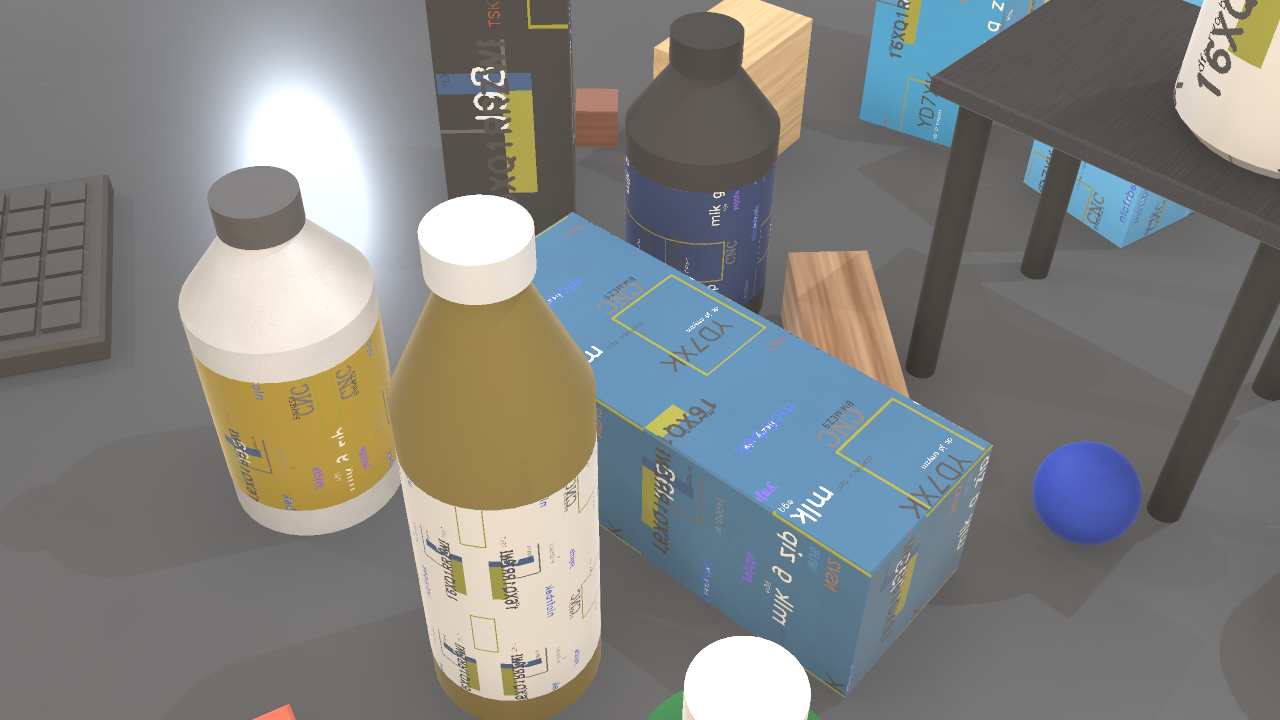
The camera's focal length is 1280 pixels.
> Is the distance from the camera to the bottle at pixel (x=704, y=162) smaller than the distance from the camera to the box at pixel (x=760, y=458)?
Nope
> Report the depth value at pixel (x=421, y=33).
78 centimeters
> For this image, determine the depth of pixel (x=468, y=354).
34 centimeters
